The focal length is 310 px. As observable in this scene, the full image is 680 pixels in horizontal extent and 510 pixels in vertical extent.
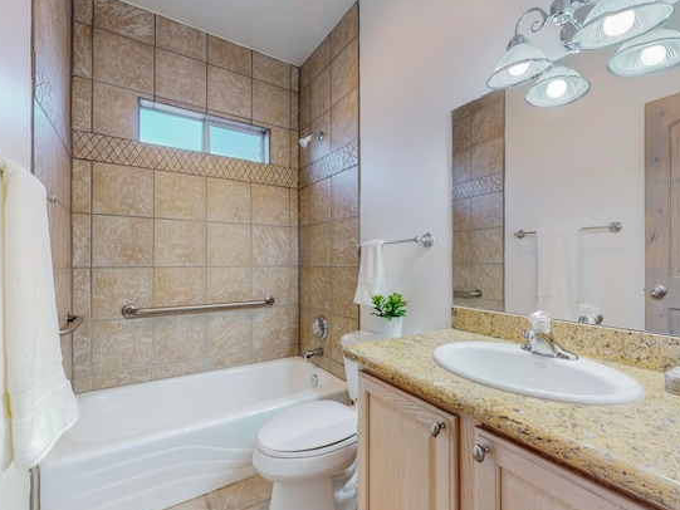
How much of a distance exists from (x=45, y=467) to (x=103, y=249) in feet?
3.75

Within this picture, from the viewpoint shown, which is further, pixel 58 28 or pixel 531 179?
pixel 58 28

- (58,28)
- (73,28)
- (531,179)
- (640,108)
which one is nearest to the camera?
(640,108)

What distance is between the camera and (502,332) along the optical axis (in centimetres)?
113

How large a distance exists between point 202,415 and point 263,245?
49.5 inches

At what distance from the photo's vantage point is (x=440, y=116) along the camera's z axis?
1.40m

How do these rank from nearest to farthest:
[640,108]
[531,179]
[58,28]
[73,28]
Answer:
[640,108], [531,179], [58,28], [73,28]

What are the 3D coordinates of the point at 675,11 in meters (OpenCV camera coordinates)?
(0.85, -0.61, 0.78)

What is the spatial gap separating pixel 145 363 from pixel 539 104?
2509 millimetres

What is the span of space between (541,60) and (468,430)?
110cm

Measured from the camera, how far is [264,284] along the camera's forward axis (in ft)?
8.08

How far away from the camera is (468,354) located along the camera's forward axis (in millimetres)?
988

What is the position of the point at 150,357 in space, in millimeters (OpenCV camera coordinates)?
(-1248, 674, 2073)

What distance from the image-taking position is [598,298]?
0.91 metres

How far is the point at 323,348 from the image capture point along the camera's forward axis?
2.24 m

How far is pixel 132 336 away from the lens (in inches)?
79.8

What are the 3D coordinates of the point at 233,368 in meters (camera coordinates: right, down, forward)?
(-0.78, 0.84, 2.31)

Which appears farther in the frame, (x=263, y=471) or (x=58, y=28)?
(x=58, y=28)

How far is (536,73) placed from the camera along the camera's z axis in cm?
102

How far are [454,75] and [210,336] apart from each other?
85.5 inches

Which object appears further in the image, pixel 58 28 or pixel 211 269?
pixel 211 269

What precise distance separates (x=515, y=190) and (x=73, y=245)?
2.32 metres

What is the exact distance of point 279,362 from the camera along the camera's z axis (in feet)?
8.01
